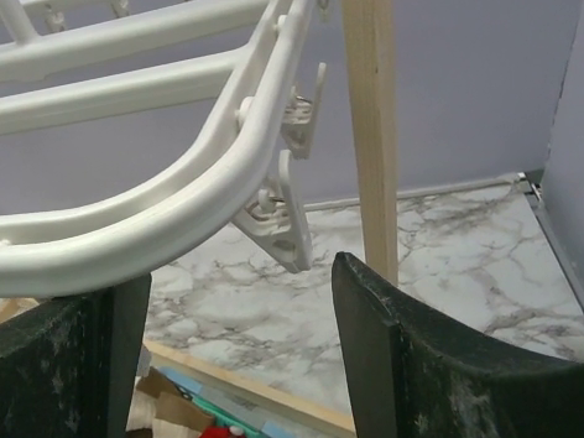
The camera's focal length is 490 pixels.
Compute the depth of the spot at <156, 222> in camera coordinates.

10.2 centimetres

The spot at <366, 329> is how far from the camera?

10.2 centimetres

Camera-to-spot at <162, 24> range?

24.5 centimetres

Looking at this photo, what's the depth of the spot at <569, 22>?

58.3 centimetres

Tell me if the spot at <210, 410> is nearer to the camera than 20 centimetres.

nope

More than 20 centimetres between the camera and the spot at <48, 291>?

nope

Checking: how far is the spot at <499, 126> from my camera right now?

69.4 centimetres

